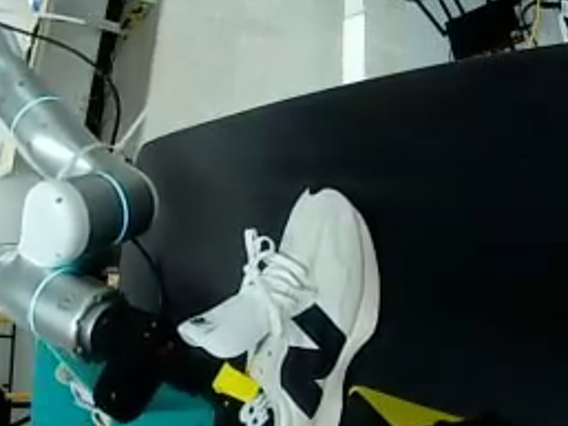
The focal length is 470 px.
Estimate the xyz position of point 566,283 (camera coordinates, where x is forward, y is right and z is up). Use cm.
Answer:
(30.8, 22.2, -4.9)

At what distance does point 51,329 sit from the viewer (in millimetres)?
462

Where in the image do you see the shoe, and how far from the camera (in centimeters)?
(301, 332), 40.8 centimeters

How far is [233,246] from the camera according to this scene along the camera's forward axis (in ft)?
2.050

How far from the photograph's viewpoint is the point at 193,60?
237.7cm

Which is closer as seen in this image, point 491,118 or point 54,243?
point 491,118

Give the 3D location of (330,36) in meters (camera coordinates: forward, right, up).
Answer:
(1.632, 0.194, 0.644)

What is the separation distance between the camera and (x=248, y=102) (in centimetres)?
197.4

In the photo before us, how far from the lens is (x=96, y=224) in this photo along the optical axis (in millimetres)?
486

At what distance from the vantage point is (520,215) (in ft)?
1.136

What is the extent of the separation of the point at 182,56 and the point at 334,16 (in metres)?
1.160

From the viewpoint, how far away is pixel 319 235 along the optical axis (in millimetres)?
431

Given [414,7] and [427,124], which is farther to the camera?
[414,7]

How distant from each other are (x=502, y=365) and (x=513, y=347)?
0.017 m

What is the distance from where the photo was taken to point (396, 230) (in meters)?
0.437

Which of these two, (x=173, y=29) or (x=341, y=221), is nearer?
(x=341, y=221)

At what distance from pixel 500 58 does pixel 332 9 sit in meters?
1.411

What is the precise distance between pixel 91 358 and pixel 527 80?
51.0 cm
